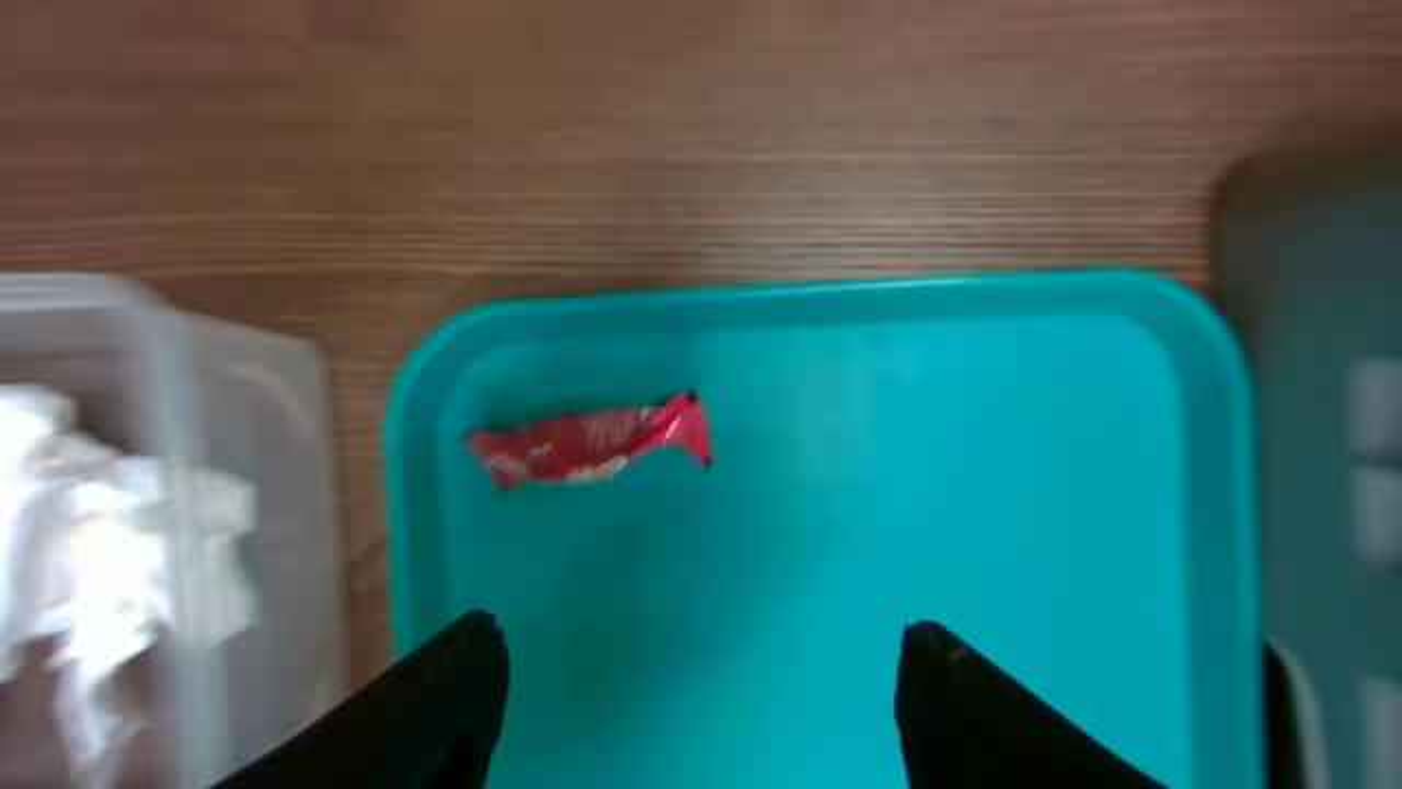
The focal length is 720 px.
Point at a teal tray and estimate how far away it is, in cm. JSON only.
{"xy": [989, 483], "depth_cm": 25.8}
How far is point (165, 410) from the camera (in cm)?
16.5
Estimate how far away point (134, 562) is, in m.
0.23
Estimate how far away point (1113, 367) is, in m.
0.26
